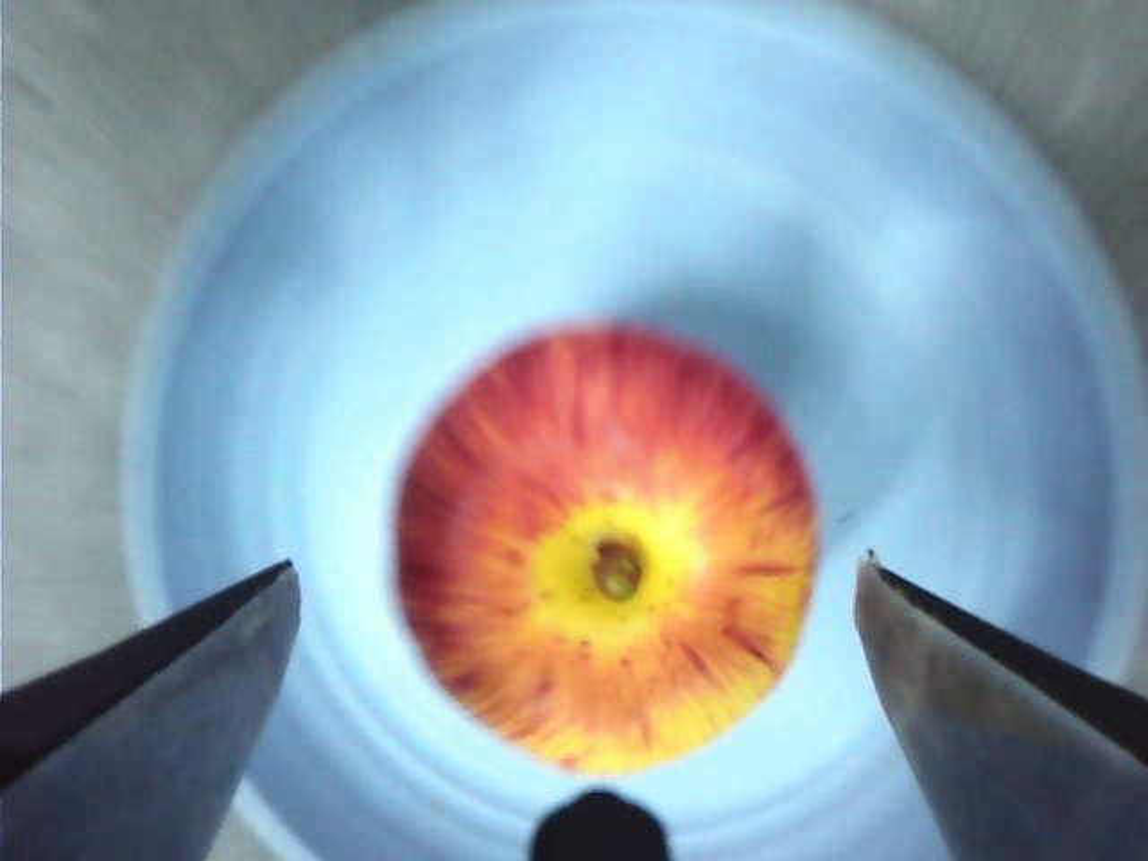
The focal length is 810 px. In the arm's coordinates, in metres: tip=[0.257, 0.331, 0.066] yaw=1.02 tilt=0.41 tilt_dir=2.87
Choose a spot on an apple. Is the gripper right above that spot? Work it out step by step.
Apple: at (608, 547)
Where the gripper would land: (587, 584)
Error right in the picture ≈ 0.006 m
Error up in the picture ≈ 0.008 m
Picture right, in the arm's axes = (cos(yaw), sin(yaw)) = (cos(1.02), sin(1.02)) = (0.523, 0.852)
Picture up, in the arm's axes = (-sin(yaw), cos(yaw)) = (-0.852, 0.523)
Move = error right × picture right + error up × picture up = 0.006 × (0.523, 0.852) + 0.008 × (-0.852, 0.523) = (-0.004, 0.009) m
Goal = tip + move = (0.257, 0.331) + (-0.004, 0.009) = (0.253, 0.340) m
Distance to move = √((-0.004)² + 0.009²) = 0.010 m
Lined up (within 0.02 m)? 0.010 < 0.02, so yes
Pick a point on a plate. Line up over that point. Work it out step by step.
Plate: at (325, 235)
Where the gripper would land: (587, 584)
Error right in the picture ≈ -0.069 m
Error up in the picture ≈ 0.072 m
Picture right, in the arm's axes = (cos(yaw), sin(yaw)) = (cos(1.02), sin(1.02)) = (0.523, 0.852)
Picture up, in the arm's axes = (-sin(yaw), cos(yaw)) = (-0.852, 0.523)
Move = error right × picture right + error up × picture up = -0.069 × (0.523, 0.852) + 0.072 × (-0.852, 0.523) = (-0.097, -0.021) m
Goal = tip + move = (0.257, 0.331) + (-0.097, -0.021) = (0.160, 0.310) m
Distance to move = √((-0.097)² + (-0.021)²) = 0.099 m
Already lined up (within 0.02 m)? 0.099 ≥ 0.02, so no
